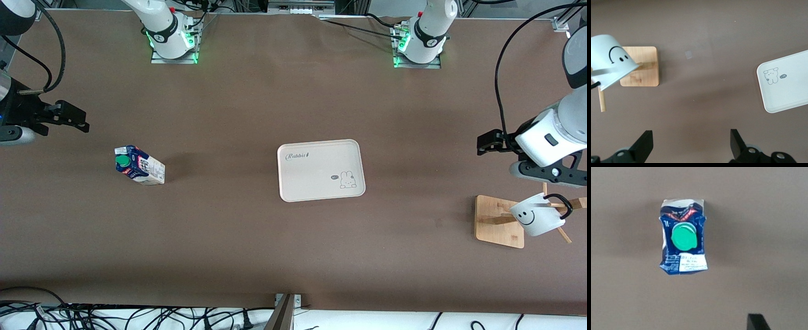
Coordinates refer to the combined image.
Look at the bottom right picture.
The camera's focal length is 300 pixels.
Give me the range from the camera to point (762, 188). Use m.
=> 0.555 metres.
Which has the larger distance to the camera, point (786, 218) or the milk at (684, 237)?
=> Point (786, 218).
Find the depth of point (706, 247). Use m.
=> 0.584 metres.
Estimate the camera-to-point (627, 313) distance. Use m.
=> 0.619 metres.
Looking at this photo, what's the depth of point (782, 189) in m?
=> 0.558 metres.
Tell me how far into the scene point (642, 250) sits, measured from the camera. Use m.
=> 0.583 metres.
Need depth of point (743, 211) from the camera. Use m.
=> 0.567 metres.
